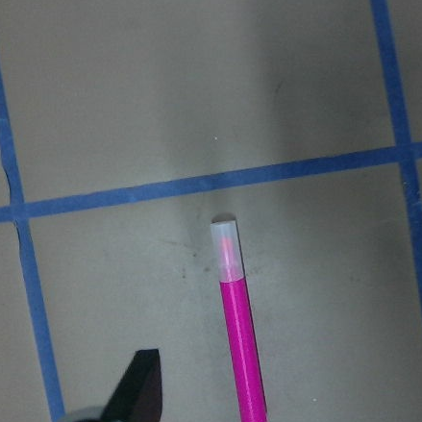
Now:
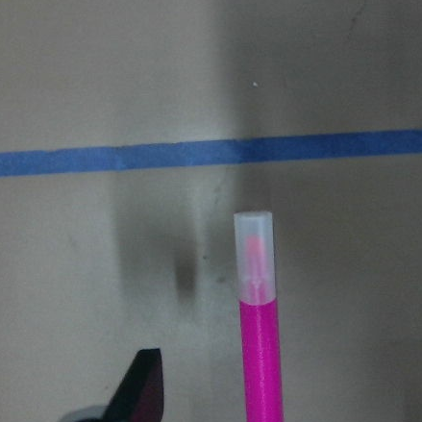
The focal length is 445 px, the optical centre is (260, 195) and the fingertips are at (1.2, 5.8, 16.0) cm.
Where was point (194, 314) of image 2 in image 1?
[191, 295]
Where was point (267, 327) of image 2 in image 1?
[239, 296]
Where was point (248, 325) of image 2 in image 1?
[226, 296]
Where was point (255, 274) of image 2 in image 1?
[227, 262]
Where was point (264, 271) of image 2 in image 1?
[233, 259]
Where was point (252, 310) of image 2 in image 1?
[227, 285]
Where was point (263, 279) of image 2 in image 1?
[233, 264]
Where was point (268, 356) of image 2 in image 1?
[242, 315]
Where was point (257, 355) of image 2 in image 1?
[234, 315]
